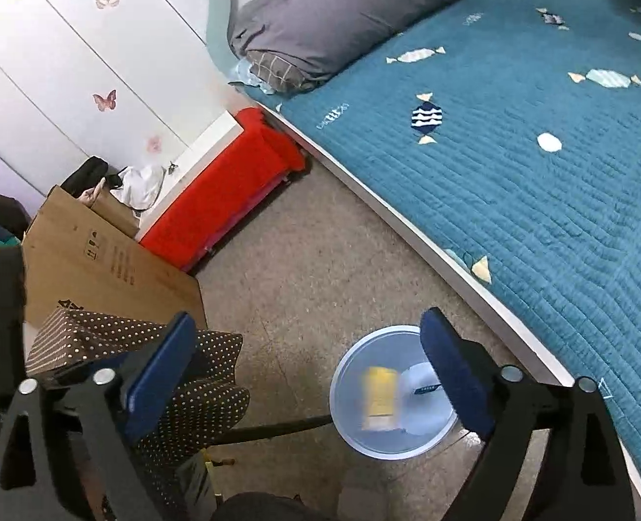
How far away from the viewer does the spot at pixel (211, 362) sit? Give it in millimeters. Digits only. 475
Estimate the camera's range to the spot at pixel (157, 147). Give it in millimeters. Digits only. 1286
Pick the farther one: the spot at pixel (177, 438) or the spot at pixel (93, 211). spot at pixel (93, 211)
